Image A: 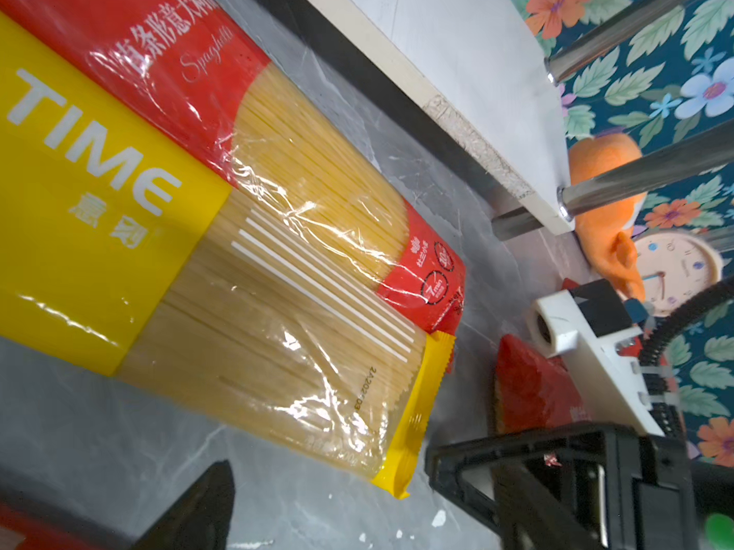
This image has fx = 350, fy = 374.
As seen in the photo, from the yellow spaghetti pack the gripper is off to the right.
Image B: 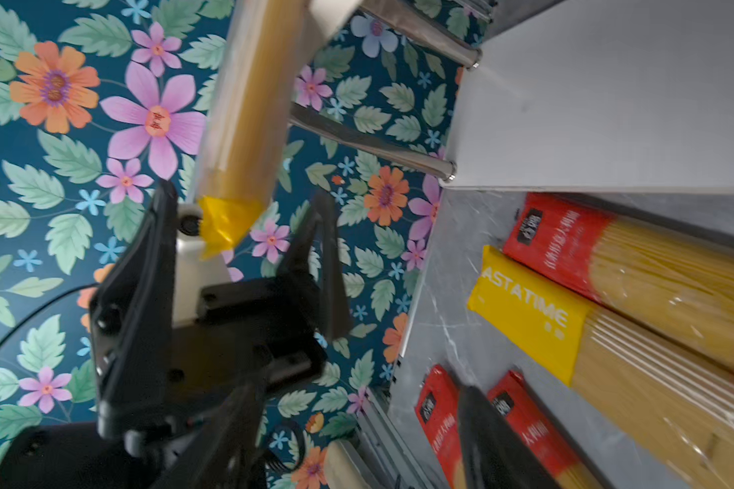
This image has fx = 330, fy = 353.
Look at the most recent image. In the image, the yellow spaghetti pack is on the right.
